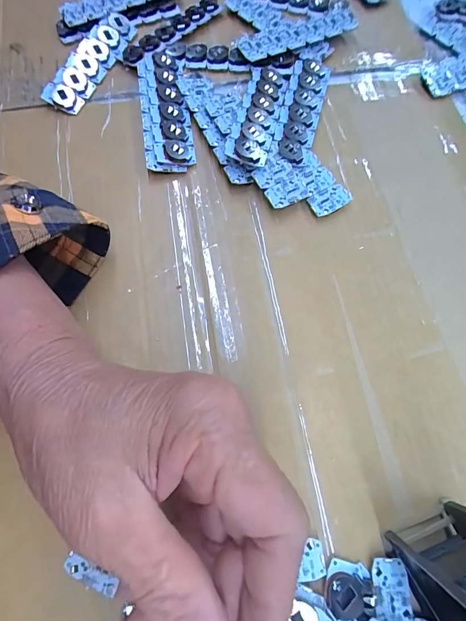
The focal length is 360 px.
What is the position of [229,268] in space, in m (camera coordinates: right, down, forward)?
(-0.002, -0.028, 0.238)

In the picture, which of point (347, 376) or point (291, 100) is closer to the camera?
point (347, 376)

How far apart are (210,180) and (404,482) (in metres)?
0.230

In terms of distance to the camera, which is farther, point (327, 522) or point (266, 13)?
point (266, 13)

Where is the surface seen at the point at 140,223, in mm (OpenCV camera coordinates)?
(-65, -61, 250)

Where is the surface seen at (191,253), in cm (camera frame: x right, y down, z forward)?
(-2.9, -3.9, 24.3)

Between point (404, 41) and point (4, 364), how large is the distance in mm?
395

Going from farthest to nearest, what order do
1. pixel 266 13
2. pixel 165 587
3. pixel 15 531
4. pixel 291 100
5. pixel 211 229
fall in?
pixel 266 13 → pixel 291 100 → pixel 211 229 → pixel 15 531 → pixel 165 587

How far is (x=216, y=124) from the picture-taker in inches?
10.49

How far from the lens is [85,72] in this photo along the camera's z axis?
0.940 feet

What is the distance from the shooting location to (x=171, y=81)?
0.281 metres

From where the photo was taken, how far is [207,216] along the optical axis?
25.1 cm

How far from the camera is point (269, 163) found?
0.833 ft

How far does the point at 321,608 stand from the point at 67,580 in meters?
0.124

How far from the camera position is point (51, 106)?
0.278 m

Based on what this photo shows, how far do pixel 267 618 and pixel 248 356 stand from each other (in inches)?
4.98

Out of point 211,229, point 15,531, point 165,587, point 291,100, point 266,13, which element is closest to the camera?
point 165,587

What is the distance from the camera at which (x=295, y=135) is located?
0.262 metres

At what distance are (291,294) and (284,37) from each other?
8.90 inches

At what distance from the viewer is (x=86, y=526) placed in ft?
0.358

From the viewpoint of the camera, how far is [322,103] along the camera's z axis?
0.282m

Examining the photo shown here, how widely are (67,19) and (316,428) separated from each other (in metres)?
0.378

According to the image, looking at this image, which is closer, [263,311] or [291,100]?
[263,311]
